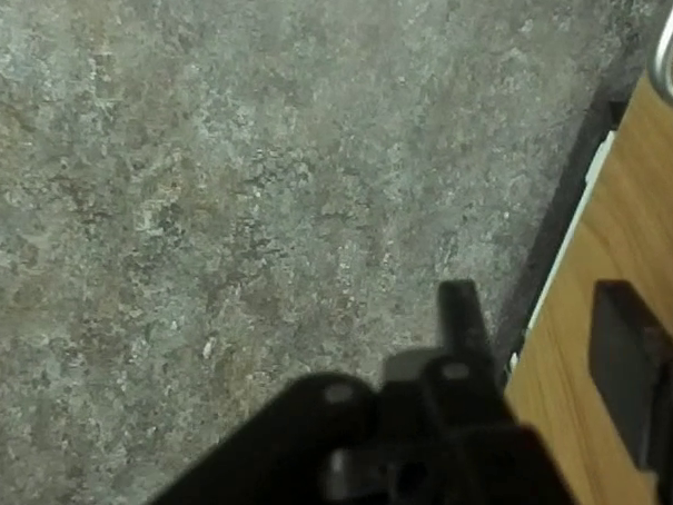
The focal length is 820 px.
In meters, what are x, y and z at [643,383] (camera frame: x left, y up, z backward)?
(-0.053, -0.022, -0.137)

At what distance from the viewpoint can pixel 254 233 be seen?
1117 mm

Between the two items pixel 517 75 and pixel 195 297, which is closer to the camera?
pixel 517 75

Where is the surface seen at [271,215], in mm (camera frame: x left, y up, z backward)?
(85, 50, -1099)

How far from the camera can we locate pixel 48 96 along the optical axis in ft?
3.399

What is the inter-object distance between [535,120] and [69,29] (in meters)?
0.573

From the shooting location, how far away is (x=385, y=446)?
11.9cm

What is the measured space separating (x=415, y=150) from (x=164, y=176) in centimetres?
33.1

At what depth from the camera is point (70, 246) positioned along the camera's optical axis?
3.818 feet

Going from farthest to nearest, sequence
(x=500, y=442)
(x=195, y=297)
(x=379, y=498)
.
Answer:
1. (x=195, y=297)
2. (x=379, y=498)
3. (x=500, y=442)

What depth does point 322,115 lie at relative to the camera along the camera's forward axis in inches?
39.82

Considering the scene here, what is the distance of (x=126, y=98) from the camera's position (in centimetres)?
102.6

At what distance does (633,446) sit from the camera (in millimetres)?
142

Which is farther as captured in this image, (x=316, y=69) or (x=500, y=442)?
(x=316, y=69)

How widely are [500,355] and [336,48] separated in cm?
49.1

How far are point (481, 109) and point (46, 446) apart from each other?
0.927 meters

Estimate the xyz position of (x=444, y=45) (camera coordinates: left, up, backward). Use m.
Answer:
(-0.128, 0.245, -0.950)

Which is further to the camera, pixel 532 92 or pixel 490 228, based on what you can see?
pixel 490 228

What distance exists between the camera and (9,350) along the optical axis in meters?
1.291

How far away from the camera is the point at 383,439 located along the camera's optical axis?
120 millimetres

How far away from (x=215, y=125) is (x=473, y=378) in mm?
941

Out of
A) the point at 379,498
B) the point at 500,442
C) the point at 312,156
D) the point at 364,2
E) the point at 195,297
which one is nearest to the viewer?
the point at 500,442
